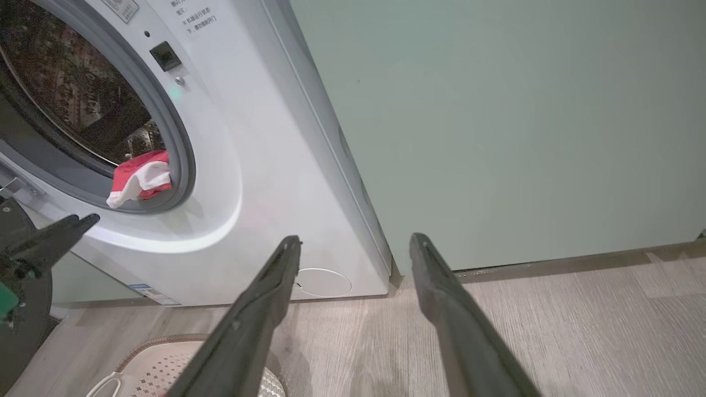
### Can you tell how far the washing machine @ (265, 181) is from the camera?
Maybe 12.9 inches.

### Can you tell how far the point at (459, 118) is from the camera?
Maybe 10.1 inches.

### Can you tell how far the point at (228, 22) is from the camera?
Maybe 8.2 inches.

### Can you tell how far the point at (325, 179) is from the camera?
Maybe 12.5 inches.

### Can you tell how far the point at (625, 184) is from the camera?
Maybe 11.5 inches.

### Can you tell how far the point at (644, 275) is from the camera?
Maybe 16.4 inches.

